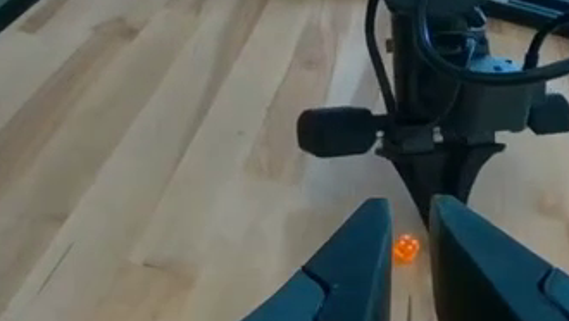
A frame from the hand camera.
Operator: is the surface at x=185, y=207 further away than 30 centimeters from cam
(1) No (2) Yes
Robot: 2
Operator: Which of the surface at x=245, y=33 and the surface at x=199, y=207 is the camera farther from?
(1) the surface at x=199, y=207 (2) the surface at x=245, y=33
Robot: 2
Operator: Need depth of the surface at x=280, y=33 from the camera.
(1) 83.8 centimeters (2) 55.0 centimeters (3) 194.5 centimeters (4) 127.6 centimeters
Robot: 2
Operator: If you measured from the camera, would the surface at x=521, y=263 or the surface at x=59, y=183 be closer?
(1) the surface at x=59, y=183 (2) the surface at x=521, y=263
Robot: 2
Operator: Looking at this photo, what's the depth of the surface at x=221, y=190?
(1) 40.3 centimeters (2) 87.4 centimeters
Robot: 1
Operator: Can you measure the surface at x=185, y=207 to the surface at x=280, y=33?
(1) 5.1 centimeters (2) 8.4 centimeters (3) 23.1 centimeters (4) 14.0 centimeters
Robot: 3
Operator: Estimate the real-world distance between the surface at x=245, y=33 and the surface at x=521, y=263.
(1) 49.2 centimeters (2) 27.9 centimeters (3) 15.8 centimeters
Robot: 1
